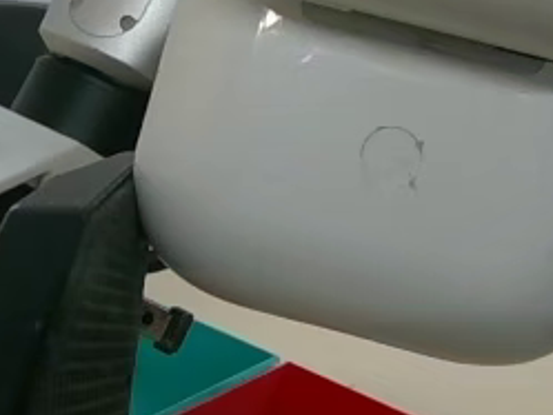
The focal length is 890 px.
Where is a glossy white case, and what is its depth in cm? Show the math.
Pixel: (352, 171)
Edge pixels: (344, 330), (422, 31)
Apparent span = √((422 - 344)² + (330 - 31)²) = 309 px
Real span ≈ 3.1 cm
Depth = focal length · real span / apparent span = 890 · 3.1 / 309 = 8.9 cm
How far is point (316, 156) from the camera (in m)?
0.087
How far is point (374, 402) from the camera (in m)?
0.334
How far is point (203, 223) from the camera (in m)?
0.088
